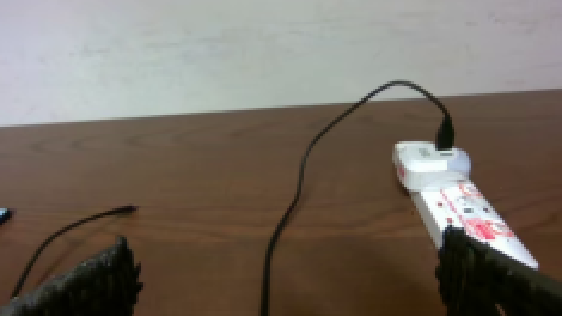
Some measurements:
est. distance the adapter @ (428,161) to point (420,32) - 32.4 cm.
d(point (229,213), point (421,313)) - 21.9 cm.
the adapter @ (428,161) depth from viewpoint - 31.8 cm.
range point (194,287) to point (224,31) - 43.5 cm.
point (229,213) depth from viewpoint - 36.6 cm.
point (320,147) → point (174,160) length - 23.0 cm.
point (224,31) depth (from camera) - 54.8 cm.
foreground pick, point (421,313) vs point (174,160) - Point (421,313).
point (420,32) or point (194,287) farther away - Point (420,32).
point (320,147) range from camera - 47.5 cm.
